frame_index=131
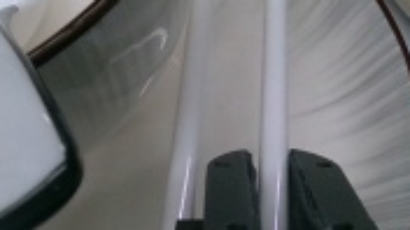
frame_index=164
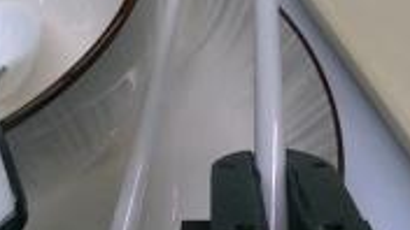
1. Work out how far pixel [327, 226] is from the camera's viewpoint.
I'd estimate 76 mm.
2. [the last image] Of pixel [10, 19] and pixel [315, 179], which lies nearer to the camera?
It's pixel [315, 179].
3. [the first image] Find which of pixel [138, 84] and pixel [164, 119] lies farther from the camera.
I think pixel [164, 119].
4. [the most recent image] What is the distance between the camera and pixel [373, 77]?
Roughly 171 mm.
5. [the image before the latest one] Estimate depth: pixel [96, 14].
Its depth is about 74 mm.
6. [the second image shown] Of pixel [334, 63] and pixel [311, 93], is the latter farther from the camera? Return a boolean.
false
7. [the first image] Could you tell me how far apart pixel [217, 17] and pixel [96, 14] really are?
Roughly 86 mm in a straight line.
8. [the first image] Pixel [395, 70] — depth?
Approximately 120 mm.
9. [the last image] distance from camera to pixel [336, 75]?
Roughly 184 mm from the viewpoint.
